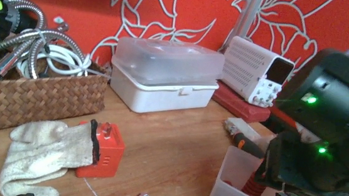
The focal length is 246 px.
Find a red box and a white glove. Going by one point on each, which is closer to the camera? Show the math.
Red box: pixel (102, 152), depth ≈ 33.7 cm
White glove: pixel (38, 154), depth ≈ 30.3 cm
Compare the depths: 30.3 < 33.7
Closer to the camera: white glove
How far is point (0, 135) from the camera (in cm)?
37.6
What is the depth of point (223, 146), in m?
0.547
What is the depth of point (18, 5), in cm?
45.3
